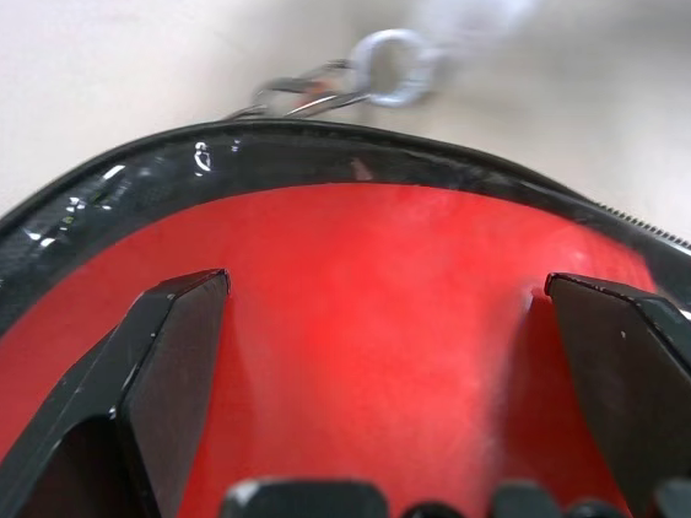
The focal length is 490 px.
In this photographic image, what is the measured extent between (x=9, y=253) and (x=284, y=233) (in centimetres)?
6.0

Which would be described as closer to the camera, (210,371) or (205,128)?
(210,371)

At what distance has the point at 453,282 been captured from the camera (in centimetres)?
10.5

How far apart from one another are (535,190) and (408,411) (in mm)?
63

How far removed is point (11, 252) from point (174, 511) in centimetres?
7.1

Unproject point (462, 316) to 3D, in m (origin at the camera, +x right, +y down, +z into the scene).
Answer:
(0.024, 0.012, 0.102)

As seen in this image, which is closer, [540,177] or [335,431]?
[335,431]

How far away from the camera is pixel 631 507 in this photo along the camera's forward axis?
0.073 meters

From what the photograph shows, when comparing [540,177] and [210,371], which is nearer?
[210,371]

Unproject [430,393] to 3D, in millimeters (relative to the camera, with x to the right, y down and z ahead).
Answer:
(16, 26, 94)

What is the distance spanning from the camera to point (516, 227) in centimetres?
11.2

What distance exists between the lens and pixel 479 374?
3.76 inches

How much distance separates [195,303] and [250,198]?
3.8 centimetres

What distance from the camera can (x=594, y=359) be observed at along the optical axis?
8.5cm

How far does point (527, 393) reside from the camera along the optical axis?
0.094 metres

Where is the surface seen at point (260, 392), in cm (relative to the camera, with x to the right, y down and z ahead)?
(-1.6, 2.6, 9.4)

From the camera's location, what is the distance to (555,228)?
112 millimetres

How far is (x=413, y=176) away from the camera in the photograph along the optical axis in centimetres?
11.8

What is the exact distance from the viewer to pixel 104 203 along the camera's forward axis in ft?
0.371

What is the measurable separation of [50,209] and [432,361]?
0.091 m

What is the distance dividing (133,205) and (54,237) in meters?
0.018
